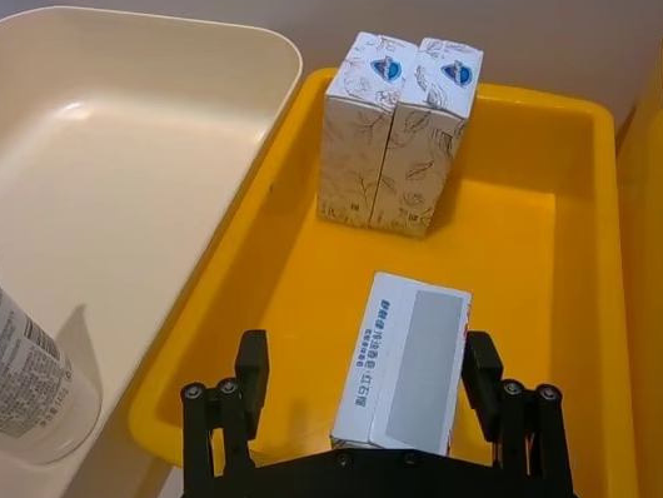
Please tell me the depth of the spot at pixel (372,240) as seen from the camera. 12.3 inches
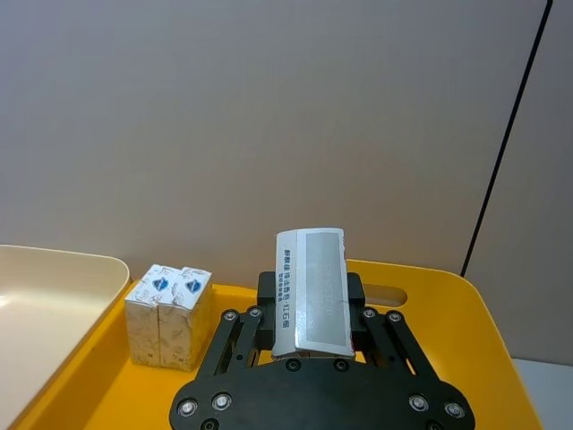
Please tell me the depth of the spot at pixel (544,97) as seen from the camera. 11.4 inches
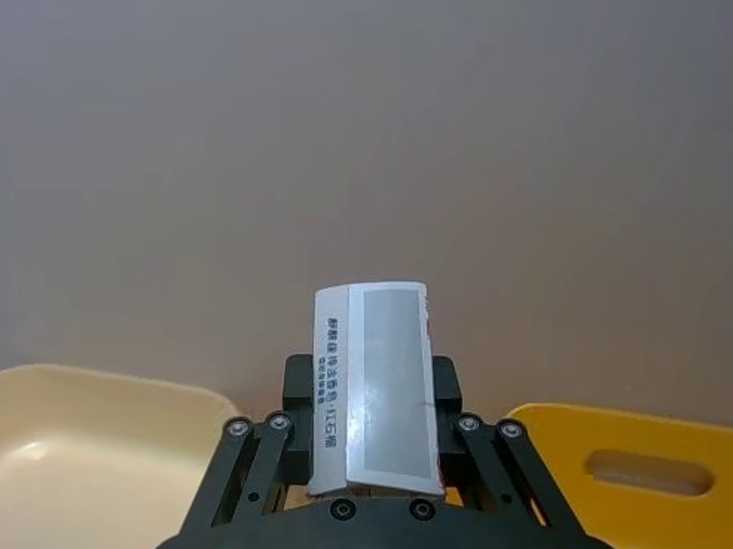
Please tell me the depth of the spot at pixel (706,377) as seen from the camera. 14.8 inches
